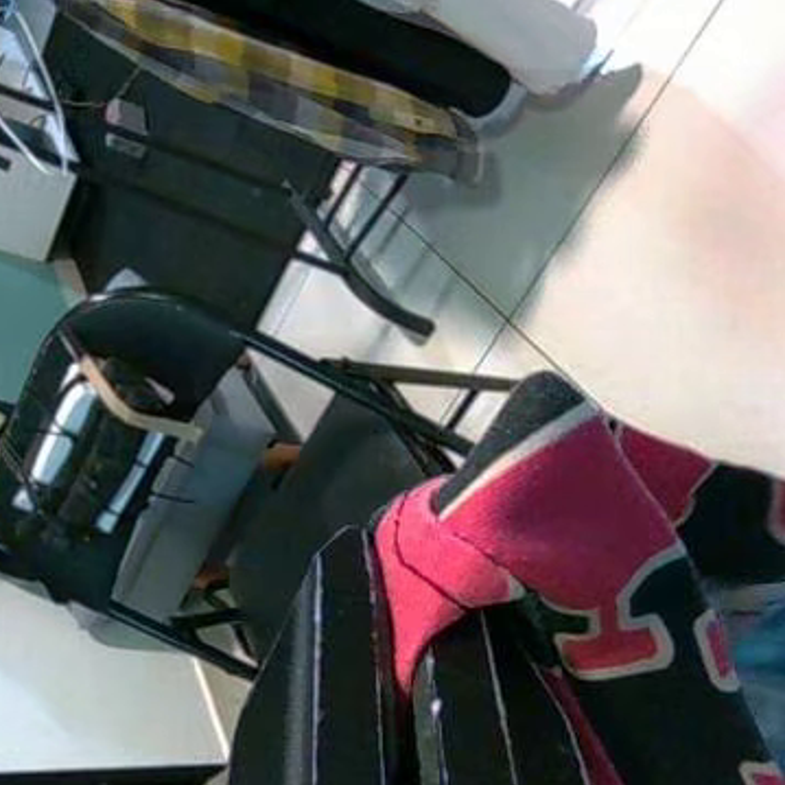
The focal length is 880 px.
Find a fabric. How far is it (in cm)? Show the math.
Pixel: (355, 116)
Edge pixels: (234, 107), (260, 42)
Apparent size = sqrt((260 - 234)**2 + (107 - 42)**2) = 70 px
Actual size ~ 7.8 cm
Distance from the camera = focal length * actual size / apparent size = 880 * 7.8 / 70 = 98.1 cm
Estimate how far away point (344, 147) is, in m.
1.100
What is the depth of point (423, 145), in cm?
111.5
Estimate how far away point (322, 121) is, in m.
1.064
